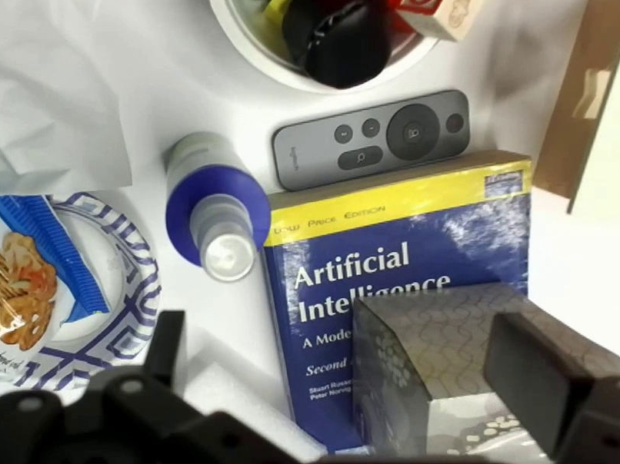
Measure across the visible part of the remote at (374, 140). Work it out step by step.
Physical size: about 13.9 cm
Endpoints: (274, 162), (468, 120)
Size in the image = sqrt((468 - 274)^2 + (162 - 120)^2) = 198 px
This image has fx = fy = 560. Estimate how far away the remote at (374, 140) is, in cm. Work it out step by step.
Distance = focal length * physical size / size in the image = 560 * 13.9 / 198 = 39.3 cm
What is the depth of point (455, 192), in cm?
37.3
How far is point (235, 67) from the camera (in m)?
0.372
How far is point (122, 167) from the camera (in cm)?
35.8
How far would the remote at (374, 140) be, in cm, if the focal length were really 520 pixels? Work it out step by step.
Distance = focal length * physical size / size in the image = 520 * 13.9 / 198 = 36.5 cm
